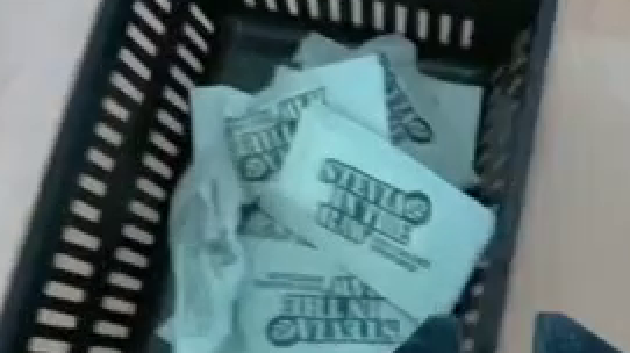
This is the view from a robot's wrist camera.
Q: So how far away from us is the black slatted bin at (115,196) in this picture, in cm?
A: approx. 21.0 cm
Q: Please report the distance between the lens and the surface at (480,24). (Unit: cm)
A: approx. 22.0 cm
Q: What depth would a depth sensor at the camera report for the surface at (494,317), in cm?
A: approx. 16.7 cm
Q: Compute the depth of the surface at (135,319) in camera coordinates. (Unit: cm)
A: approx. 22.5 cm
